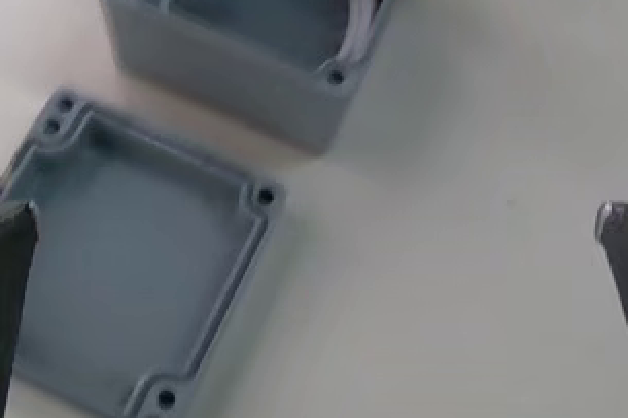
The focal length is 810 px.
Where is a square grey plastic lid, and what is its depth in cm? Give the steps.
Location: (153, 227)
Endpoints: (47, 393), (166, 137)
Size in pixels = sqrt((166 - 47)**2 + (393 - 137)**2) = 282 px
Actual size ~ 7.4 cm
Distance = focal length * actual size / size in pixels = 810 * 7.4 / 282 = 21.3 cm
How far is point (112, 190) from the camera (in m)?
0.225
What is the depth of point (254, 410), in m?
0.211
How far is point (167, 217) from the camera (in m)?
0.223
